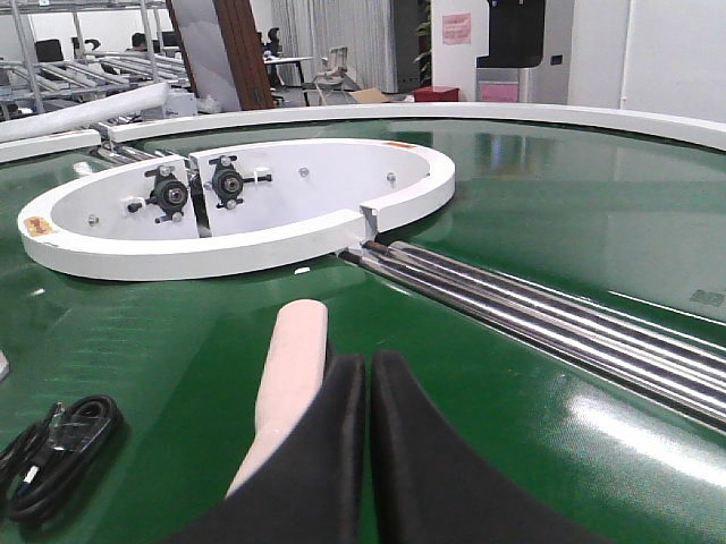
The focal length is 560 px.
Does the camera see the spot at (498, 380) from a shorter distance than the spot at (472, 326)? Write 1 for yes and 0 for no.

1

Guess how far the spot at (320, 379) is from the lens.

about 0.339 metres

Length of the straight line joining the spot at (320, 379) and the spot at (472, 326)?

about 0.189 metres

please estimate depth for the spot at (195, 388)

about 0.428 metres

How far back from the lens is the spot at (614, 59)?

about 3.220 metres

